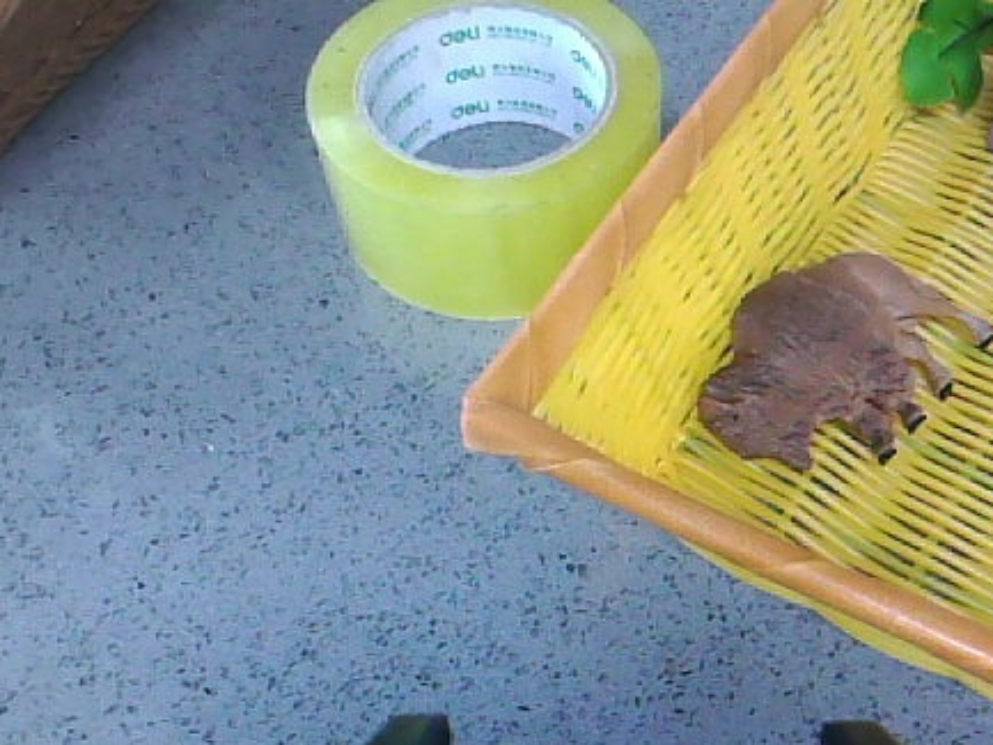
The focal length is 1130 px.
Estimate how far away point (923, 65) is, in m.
0.386
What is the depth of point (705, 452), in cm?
31.9
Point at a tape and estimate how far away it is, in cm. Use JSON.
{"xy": [466, 241], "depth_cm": 33.7}
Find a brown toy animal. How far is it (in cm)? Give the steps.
Pixel: (829, 338)
Edge pixels: (740, 308), (919, 424)
Size in pixels = √((919 - 740)² + (424 - 308)²) = 213 px
Physical size ≈ 6.0 cm
Distance = focal length × physical size / size in pixels = 1130 × 6.0 / 213 = 31.8 cm
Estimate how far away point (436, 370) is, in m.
0.350
